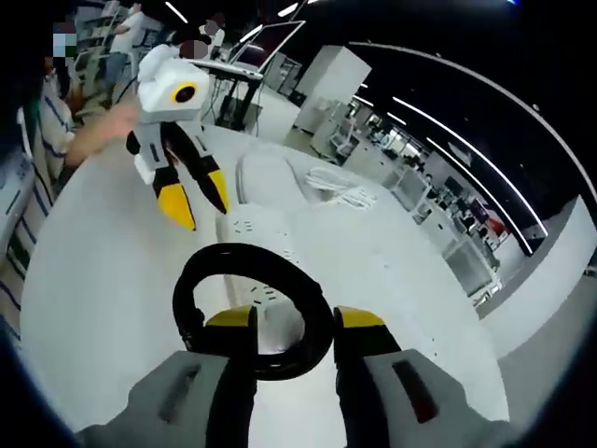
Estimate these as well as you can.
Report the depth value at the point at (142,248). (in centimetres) 16.8
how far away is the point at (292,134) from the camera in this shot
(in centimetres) 371.0
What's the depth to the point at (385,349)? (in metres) 0.068
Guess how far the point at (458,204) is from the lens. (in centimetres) 332.4
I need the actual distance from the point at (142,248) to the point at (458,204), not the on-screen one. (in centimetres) 495.1
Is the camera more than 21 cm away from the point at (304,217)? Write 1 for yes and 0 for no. 1
